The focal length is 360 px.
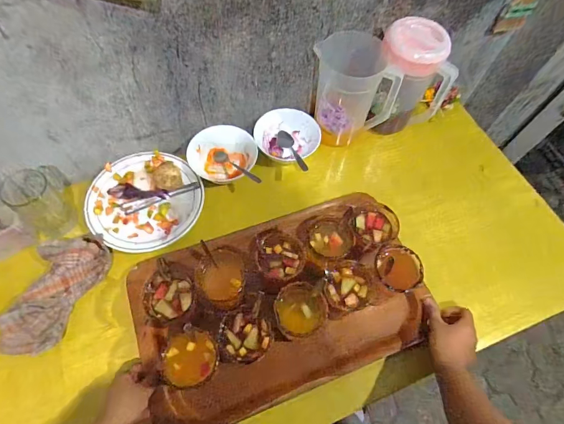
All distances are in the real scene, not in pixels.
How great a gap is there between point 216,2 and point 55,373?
0.640 meters

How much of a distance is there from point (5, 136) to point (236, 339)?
1.717 ft

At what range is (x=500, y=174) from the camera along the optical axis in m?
0.801

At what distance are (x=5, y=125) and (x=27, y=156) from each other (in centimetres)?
8.3

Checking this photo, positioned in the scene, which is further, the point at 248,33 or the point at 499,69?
the point at 499,69

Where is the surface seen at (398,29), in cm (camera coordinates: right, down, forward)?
(22.4, -35.0, 68.9)

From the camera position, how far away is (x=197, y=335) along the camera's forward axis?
0.509 metres

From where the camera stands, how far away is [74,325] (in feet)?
2.020

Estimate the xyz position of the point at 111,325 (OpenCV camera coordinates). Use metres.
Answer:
(-0.295, 0.197, 0.621)

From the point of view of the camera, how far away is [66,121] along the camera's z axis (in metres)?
0.634

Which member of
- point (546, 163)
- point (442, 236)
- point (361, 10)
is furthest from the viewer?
point (546, 163)

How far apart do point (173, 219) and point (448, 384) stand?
0.540 metres

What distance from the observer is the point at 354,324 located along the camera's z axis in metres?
0.635

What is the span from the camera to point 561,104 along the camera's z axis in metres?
1.077

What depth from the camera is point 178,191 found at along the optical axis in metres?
0.706

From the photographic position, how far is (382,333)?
623mm

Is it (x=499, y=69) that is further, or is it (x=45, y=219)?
(x=499, y=69)

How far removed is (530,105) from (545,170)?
0.798 m

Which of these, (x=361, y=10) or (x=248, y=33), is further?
(x=361, y=10)

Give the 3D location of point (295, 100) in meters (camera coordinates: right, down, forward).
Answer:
(0.030, -0.253, 0.815)

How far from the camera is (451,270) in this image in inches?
29.00

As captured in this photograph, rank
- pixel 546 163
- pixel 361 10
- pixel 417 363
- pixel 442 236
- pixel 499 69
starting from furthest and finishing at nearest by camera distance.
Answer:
1. pixel 546 163
2. pixel 499 69
3. pixel 442 236
4. pixel 361 10
5. pixel 417 363

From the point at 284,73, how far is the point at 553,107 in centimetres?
90.4
